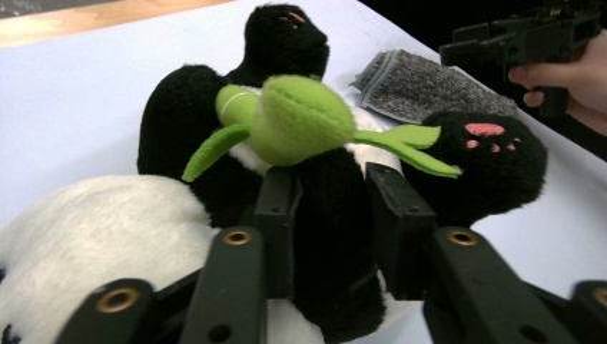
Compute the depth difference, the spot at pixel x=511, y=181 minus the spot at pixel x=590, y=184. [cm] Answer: -23.2
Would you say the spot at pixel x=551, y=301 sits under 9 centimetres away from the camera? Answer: Yes.
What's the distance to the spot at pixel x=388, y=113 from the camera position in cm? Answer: 31.0
